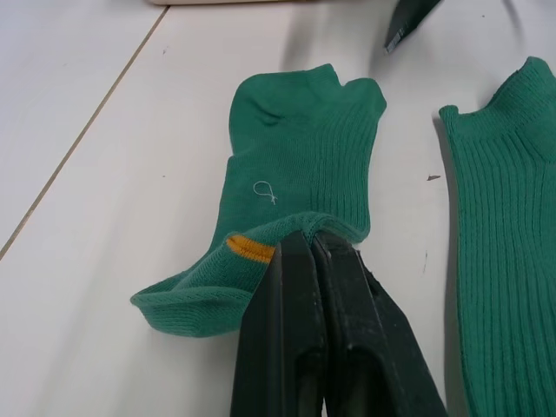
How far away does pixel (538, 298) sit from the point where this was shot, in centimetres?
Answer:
~13.6 centimetres
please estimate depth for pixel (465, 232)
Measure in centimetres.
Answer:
~15.8 centimetres
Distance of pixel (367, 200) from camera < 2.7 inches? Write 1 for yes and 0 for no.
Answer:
0
